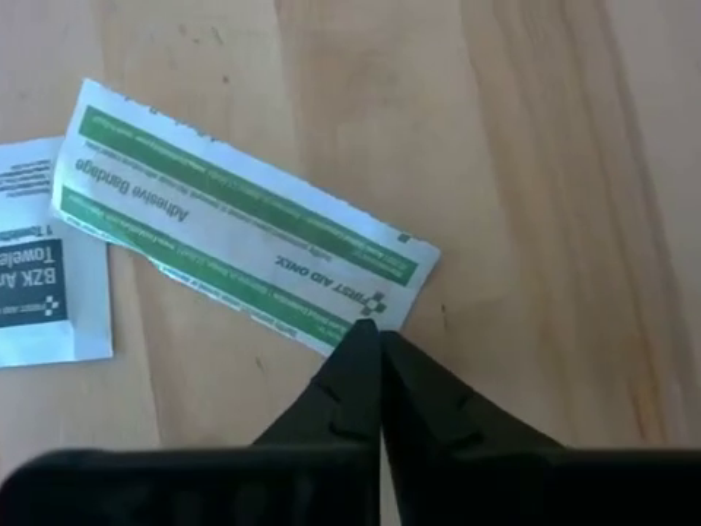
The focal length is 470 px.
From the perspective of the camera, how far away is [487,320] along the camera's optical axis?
0.092 meters

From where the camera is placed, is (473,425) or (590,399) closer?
(473,425)

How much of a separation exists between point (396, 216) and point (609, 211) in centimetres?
4.0

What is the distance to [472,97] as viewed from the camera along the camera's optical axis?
9.2 centimetres

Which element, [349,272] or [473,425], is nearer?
[473,425]

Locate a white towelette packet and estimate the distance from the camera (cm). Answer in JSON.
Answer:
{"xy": [0, 263], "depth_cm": 10.2}

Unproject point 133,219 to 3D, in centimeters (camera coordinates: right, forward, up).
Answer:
(-4.6, 9.9, 0.9)

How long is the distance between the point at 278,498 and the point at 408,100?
78 mm

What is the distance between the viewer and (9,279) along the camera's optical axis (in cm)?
10.2

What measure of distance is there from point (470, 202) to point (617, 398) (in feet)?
0.151

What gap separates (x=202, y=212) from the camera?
0.321 ft

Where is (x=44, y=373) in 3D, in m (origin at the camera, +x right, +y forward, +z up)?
(-0.068, 0.102, -0.024)

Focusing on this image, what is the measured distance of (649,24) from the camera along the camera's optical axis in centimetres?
8.9

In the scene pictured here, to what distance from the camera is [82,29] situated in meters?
0.101

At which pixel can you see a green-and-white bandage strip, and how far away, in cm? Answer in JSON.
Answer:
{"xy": [243, 233], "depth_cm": 9.7}

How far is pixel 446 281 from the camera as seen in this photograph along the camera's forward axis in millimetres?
93

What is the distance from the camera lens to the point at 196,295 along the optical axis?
9.8 centimetres
